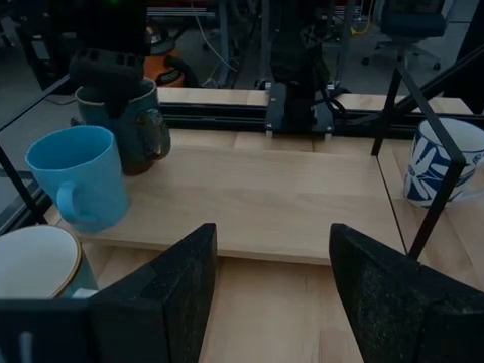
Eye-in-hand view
Centering the tool tip on the light blue mug at 73,156 calls for a sideways translation of 214 millimetres to the left.
From the end effector fingertips to the teal mug at 140,130 it is 324 millimetres.
Depth-wise, along the approach, the light blue mug at 73,156 lies in front of the fingers by 265 millimetres.
